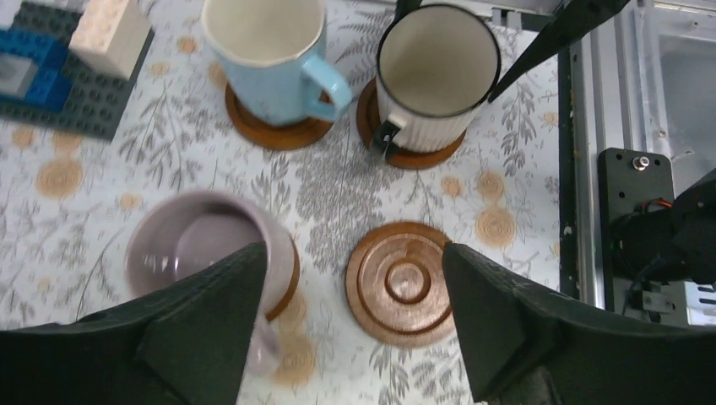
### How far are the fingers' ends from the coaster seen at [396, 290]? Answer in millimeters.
181

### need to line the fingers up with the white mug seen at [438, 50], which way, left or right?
right

